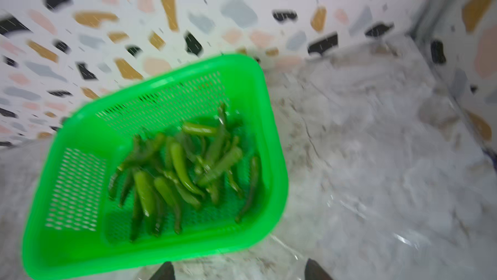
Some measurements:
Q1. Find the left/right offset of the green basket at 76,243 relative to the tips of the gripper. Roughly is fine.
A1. 10 inches to the left

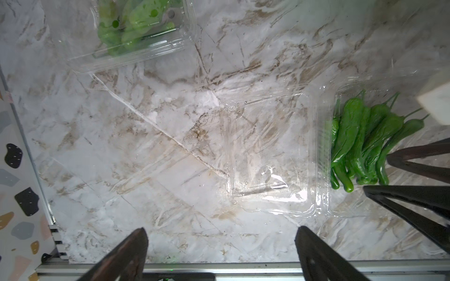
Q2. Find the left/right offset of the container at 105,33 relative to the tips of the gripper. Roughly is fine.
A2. 6 inches to the left

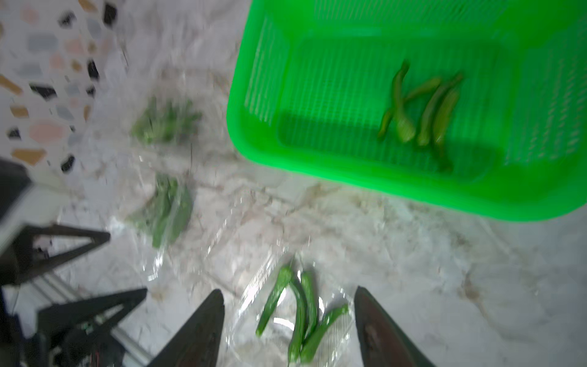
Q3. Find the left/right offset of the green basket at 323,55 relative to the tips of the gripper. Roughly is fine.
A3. 2 inches to the right

